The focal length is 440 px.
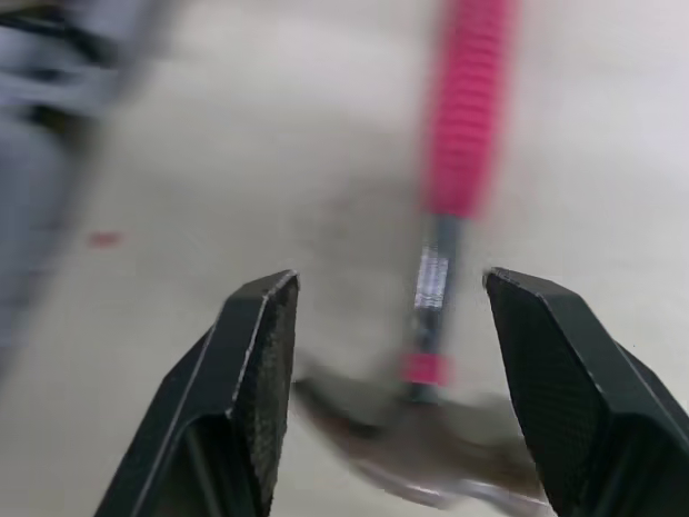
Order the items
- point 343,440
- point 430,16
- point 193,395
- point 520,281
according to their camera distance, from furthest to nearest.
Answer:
point 430,16 > point 343,440 > point 520,281 > point 193,395

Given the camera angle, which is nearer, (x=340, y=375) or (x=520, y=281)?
(x=520, y=281)

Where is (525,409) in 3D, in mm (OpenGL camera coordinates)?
(33, -28, -79)

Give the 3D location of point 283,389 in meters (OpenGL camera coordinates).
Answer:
(-0.011, -0.024, -0.081)

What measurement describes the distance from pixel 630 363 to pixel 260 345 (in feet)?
0.18

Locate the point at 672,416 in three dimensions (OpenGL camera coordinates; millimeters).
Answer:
(45, -22, -58)

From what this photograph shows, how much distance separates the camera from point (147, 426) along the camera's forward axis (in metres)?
0.06

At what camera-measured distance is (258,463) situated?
6.5 cm

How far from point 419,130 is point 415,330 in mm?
64

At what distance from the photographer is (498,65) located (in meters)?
0.14

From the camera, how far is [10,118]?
13.6cm

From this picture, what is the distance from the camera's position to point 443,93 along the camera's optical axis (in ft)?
0.46

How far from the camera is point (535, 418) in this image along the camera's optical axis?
7.5 centimetres

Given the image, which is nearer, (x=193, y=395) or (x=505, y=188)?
(x=193, y=395)

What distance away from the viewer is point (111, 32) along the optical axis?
0.456 feet

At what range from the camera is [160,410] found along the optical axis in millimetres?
60

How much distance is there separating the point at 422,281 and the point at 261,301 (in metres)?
0.07

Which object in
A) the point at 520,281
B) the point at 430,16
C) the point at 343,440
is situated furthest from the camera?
the point at 430,16

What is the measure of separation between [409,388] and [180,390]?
8.1 centimetres

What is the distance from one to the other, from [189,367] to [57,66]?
0.437 feet

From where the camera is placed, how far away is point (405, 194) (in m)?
0.14

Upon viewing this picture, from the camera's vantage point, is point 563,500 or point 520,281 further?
point 520,281

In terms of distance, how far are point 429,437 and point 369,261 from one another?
0.05 meters
